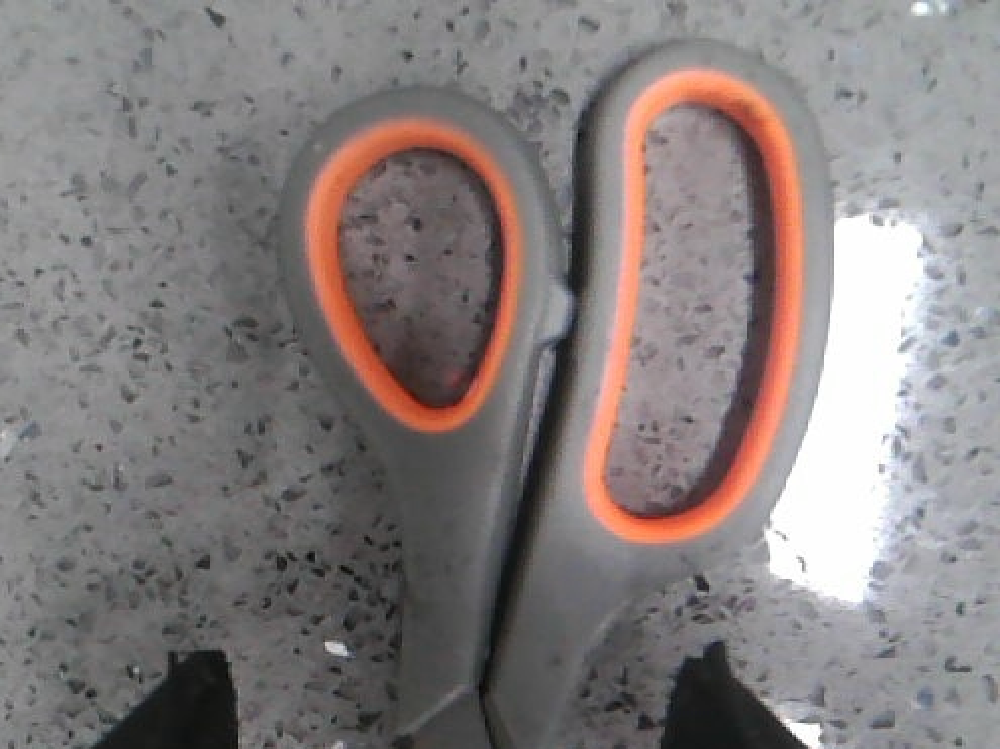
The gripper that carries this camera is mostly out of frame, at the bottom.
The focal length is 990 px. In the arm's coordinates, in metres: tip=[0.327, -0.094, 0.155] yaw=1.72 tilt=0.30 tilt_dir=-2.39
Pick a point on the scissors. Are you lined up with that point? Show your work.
Scissors: pixel (526, 556)
Going straight down, the gripper lands at: (481, 649)
Offset right in the picture ≈ 0.005 m
Offset up in the picture ≈ 0.013 m
Picture right, in the arm's axes = (cos(yaw), sin(yaw)) = (cos(1.72), sin(1.72)) = (-0.149, 0.989)
Picture up, in the arm's axes = (-sin(yaw), cos(yaw)) = (-0.989, -0.149)
Move = offset right * picture right + offset up * picture up = 0.005 * (-0.149, 0.989) + 0.013 * (-0.989, -0.149) = (-0.014, 0.003) m
Target = tip + move = (0.327, -0.094) + (-0.014, 0.003) = (0.313, -0.091) m
Length of the move = sqrt((-0.014)^2 + 0.003^2) = 0.014 m
Lined up (within 0.02 m)? 0.014 < 0.02, so yes
